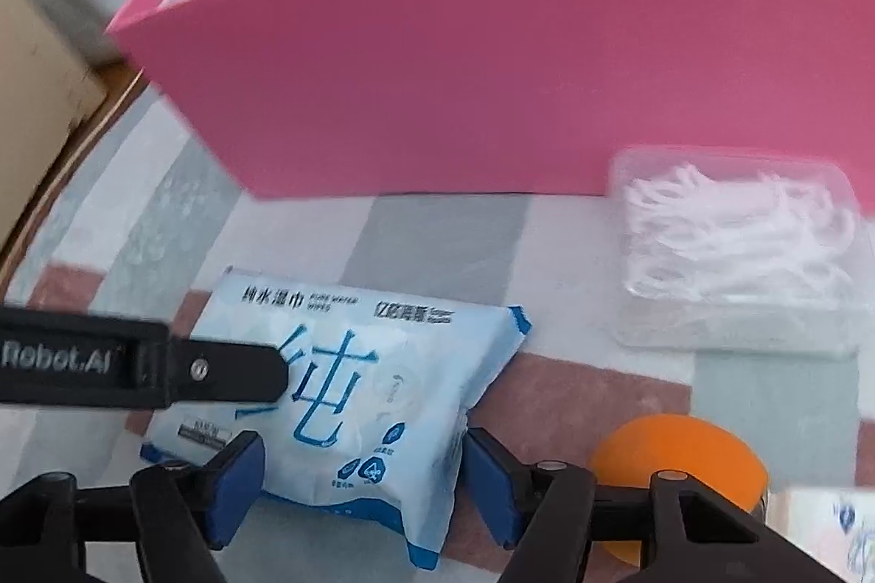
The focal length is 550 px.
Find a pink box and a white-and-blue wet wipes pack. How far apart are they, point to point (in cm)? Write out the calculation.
Pink box: pixel (337, 32), depth ≈ 15.3 cm
White-and-blue wet wipes pack: pixel (361, 438), depth ≈ 12.7 cm
Offset across the image ≈ 11.7 cm
Depth offset = 15.3 − 12.7 = 2.6 cm
Straight-line distance = √(offset across the image² + depth offset²) = √(11.7² + 2.6²) = 12.0 cm
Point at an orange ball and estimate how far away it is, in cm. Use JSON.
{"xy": [664, 441], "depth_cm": 11.4}
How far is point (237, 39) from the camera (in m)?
0.162
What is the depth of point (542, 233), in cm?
18.8
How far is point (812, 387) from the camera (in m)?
0.128
